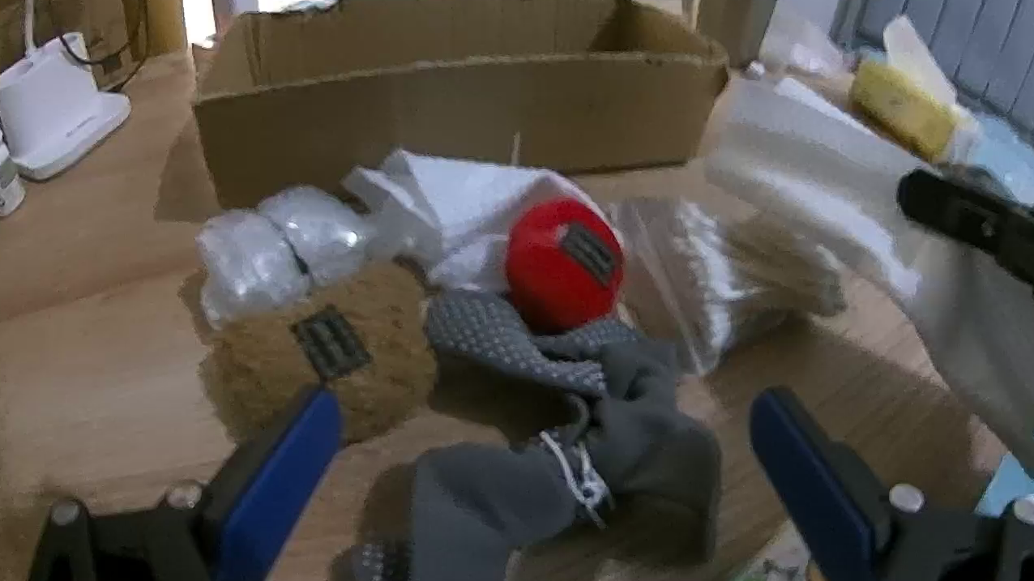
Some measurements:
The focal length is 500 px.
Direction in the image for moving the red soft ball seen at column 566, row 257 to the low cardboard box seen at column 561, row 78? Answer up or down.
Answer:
Up
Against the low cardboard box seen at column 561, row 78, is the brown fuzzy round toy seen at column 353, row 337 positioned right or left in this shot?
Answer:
Left
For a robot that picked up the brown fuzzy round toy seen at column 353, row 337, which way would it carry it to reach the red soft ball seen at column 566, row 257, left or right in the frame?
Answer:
Right
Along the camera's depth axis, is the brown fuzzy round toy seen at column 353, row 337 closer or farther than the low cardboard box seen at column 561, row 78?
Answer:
Closer
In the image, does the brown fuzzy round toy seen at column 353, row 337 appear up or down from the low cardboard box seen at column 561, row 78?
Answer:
Down
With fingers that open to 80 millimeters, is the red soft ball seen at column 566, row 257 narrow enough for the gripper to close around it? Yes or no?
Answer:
Yes
